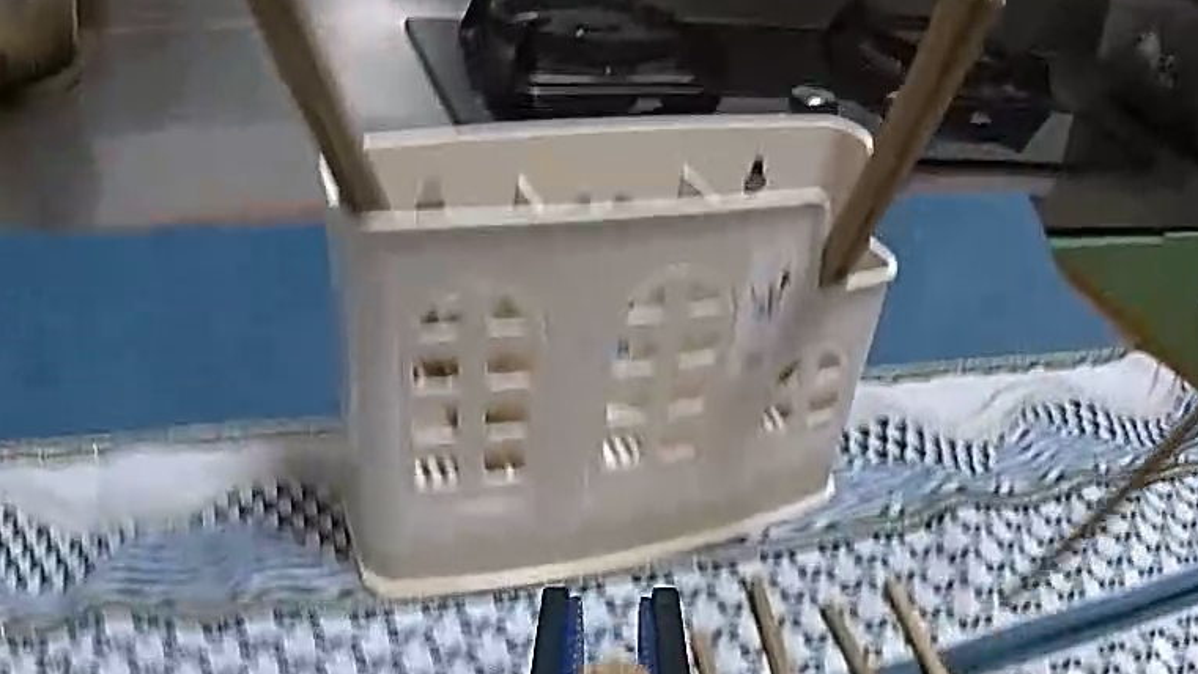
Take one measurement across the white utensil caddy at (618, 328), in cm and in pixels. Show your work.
True span ≈ 15.9 cm
Edges: (604, 122), (635, 563)
Span in the image = √((635 − 604)² + (563 − 122)²) = 442 px
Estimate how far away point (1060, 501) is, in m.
0.405
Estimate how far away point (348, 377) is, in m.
0.287
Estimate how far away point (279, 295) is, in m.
0.463
